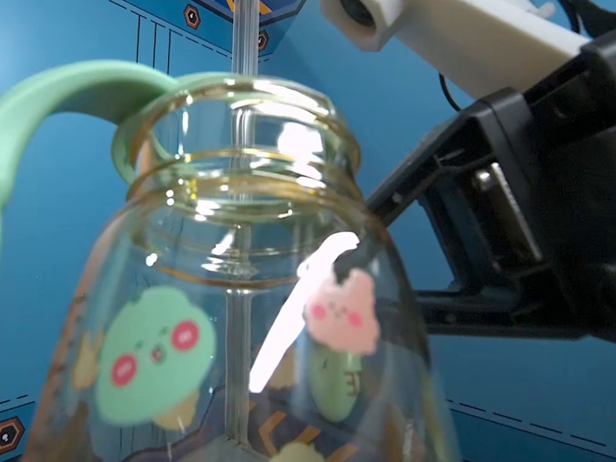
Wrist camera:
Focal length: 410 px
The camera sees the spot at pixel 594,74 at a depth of 12.0 cm.
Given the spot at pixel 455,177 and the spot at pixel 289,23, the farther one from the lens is the spot at pixel 289,23.
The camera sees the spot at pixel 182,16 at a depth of 75.2 cm.
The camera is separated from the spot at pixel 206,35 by 81.1 cm.
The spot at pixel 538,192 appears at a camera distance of 13.8 cm.
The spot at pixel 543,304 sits 14.3 cm from the camera.
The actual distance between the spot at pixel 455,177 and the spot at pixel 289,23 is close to 81.0 cm.
